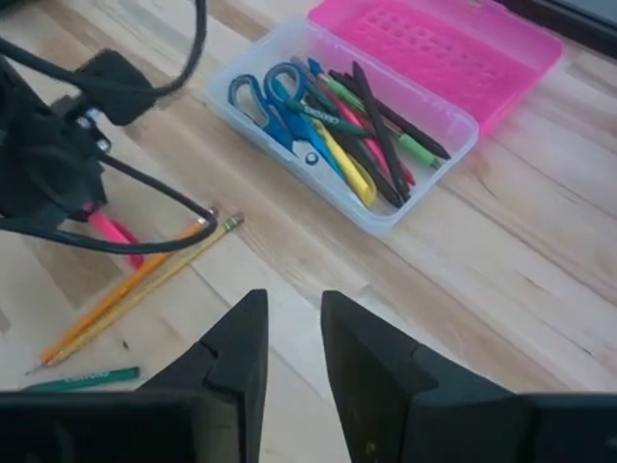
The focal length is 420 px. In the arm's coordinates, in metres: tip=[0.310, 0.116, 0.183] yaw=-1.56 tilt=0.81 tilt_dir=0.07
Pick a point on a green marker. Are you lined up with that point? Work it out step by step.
Green marker: at (81, 381)
Going straight down, the gripper lands at: (285, 387)
Offset right in the image ~ -0.148 m
Offset up in the image ~ 0.004 m
Image right, in the arm's axes = (cos(yaw), sin(yaw)) = (cos(-1.56), sin(-1.56)) = (0.011, -1.000)
Image up, in the arm's axes = (-sin(yaw), cos(yaw)) = (1.000, 0.011)
Move = offset right * image right + offset up * image up = -0.148 * (0.011, -1.000) + 0.004 * (1.000, 0.011) = (0.002, 0.148) m
New position = tip + move = (0.310, 0.116) + (0.002, 0.148) = (0.312, 0.264) m
Distance to move = sqrt(0.002**2 + 0.148**2) = 0.148 m
Lined up (within 0.02 m)? 0.148 >= 0.02, so no
